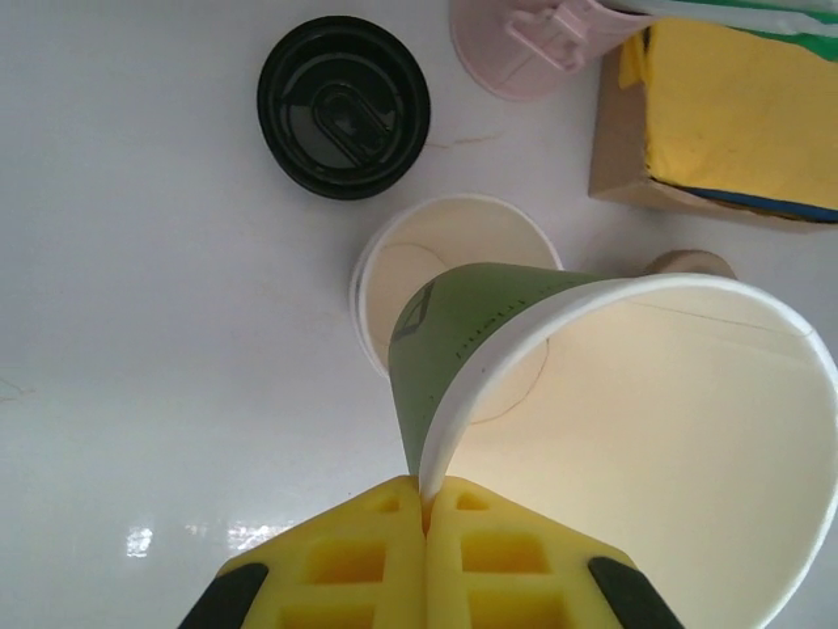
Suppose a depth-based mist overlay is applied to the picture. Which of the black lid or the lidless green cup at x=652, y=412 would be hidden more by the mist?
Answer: the black lid
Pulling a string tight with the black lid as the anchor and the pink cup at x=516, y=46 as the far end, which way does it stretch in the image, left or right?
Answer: right
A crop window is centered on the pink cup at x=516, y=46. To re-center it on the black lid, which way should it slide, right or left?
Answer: left
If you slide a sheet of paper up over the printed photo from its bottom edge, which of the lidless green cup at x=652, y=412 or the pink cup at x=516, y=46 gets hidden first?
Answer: the lidless green cup
